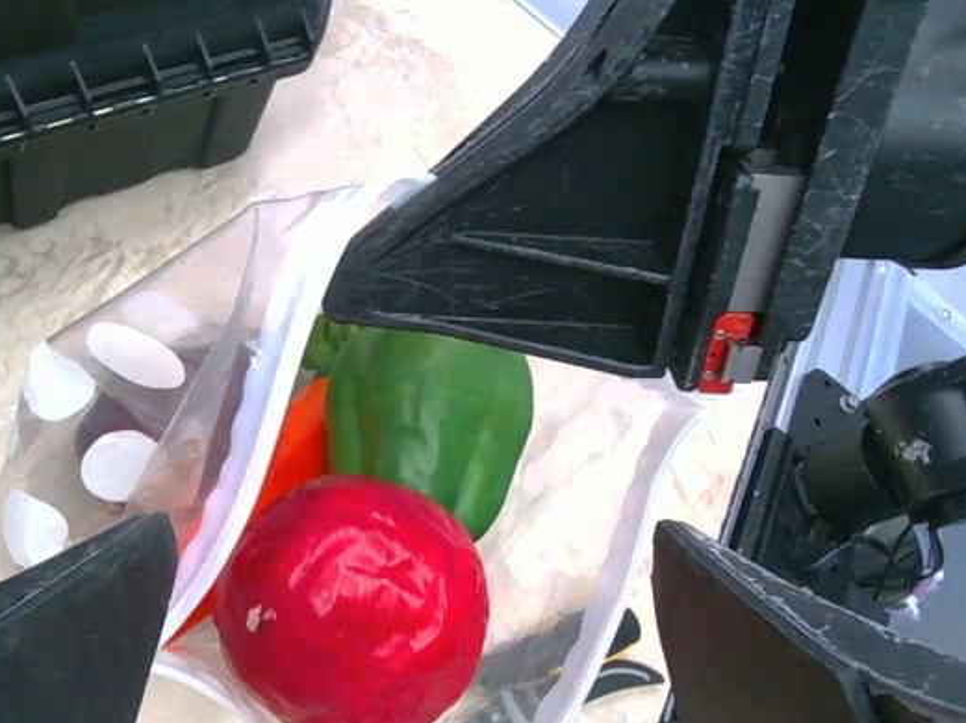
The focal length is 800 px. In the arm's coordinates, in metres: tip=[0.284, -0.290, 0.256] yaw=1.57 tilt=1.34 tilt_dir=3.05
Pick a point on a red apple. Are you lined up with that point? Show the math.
Red apple: pixel (355, 603)
Spot straight below the gripper: (337, 597)
Offset right in the image ≈ 0.004 m
Offset up in the image ≈ -0.002 m
Image right, in the arm's axes = (cos(yaw), sin(yaw)) = (cos(1.57), sin(1.57)) = (0.001, 1.000)
Image up, in the arm's axes = (-sin(yaw), cos(yaw)) = (-1.000, 0.001)
Move = offset right * image right + offset up * image up = 0.004 * (0.001, 1.000) + (-0.002) * (-1.000, 0.001) = (0.002, 0.004) m
New position = tip + move = (0.284, -0.290) + (0.002, 0.004) = (0.286, -0.286) m
Length of the move = sqrt(0.002^2 + 0.004^2) = 0.004 m
Lined up (within 0.02 m)? 0.004 < 0.02, so yes
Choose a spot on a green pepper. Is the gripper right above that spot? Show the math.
Green pepper: pixel (429, 410)
Spot straight below the gripper: (337, 597)
Offset right in the image ≈ 0.039 m
Offset up in the image ≈ 0.079 m
Image right, in the arm's axes = (cos(yaw), sin(yaw)) = (cos(1.57), sin(1.57)) = (0.001, 1.000)
Image up, in the arm's axes = (-sin(yaw), cos(yaw)) = (-1.000, 0.001)
Move = offset right * image right + offset up * image up = 0.039 * (0.001, 1.000) + 0.079 * (-1.000, 0.001) = (-0.079, 0.039) m
New position = tip + move = (0.284, -0.290) + (-0.079, 0.039) = (0.205, -0.251) m
Length of the move = sqrt((-0.079)^2 + 0.039^2) = 0.088 m
Lined up (within 0.02 m)? 0.088 >= 0.02, so no
